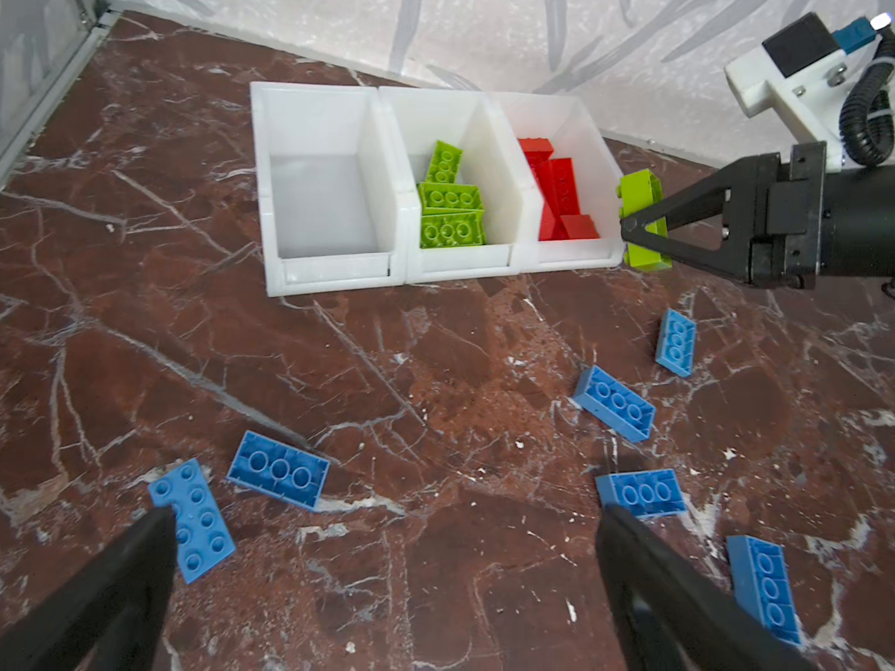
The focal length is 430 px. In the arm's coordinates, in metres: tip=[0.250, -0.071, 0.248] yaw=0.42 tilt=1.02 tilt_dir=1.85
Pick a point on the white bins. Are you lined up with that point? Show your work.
White bins: pixel (339, 272)
Where the gripper would land if it went straight down: (304, 556)
Error right in the picture ≈ 0.010 m
Error up in the picture ≈ 0.196 m
Picture right, in the arm's axes = (cos(yaw), sin(yaw)) = (cos(0.42), sin(0.42)) = (0.913, 0.408)
Picture up, in the arm's axes = (-sin(yaw), cos(yaw)) = (-0.408, 0.913)
Move = error right × picture right + error up × picture up = 0.010 × (0.913, 0.408) + 0.196 × (-0.408, 0.913) = (-0.071, 0.183) m
Target = tip + move = (0.250, -0.071) + (-0.071, 0.183) = (0.179, 0.112) m
Distance to move = √((-0.071)² + 0.183²) = 0.196 m
Lined up (within 0.02 m)? 0.196 ≥ 0.02, so no
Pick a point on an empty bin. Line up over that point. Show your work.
Empty bin: pixel (326, 196)
Where the gripper would land if it went straight down: (304, 556)
Error right in the picture ≈ -0.004 m
Error up in the picture ≈ 0.303 m
Picture right, in the arm's axes = (cos(yaw), sin(yaw)) = (cos(0.42), sin(0.42)) = (0.913, 0.408)
Picture up, in the arm's axes = (-sin(yaw), cos(yaw)) = (-0.408, 0.913)
Move = error right × picture right + error up × picture up = -0.004 × (0.913, 0.408) + 0.303 × (-0.408, 0.913) = (-0.127, 0.275) m
Target = tip + move = (0.250, -0.071) + (-0.127, 0.275) = (0.123, 0.204) m
Distance to move = √((-0.127)² + 0.275²) = 0.303 m
Lined up to begin with (within 0.02 m)? 0.303 ≥ 0.02, so no
